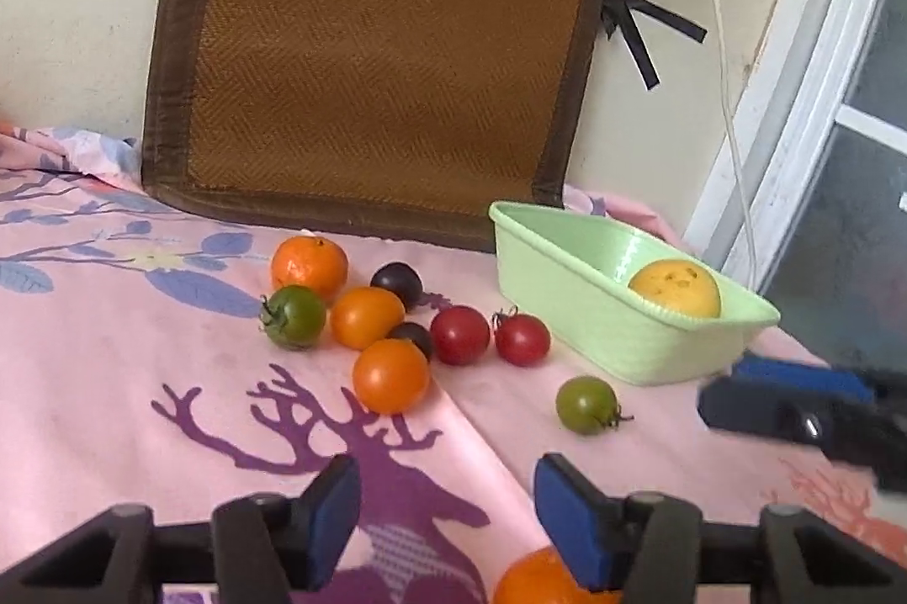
**If the hand sits mid-frame, which side of it, left or right, has less room to spare because of the green tomato at pixel (294, 315)? Return JSON.**
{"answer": "left"}

**From the camera's viewpoint, would 'go left of the yellow fruit at pixel (676, 285)' be a good hint for finding the green tomato at pixel (294, 315)? Return JSON.**
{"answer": "yes"}

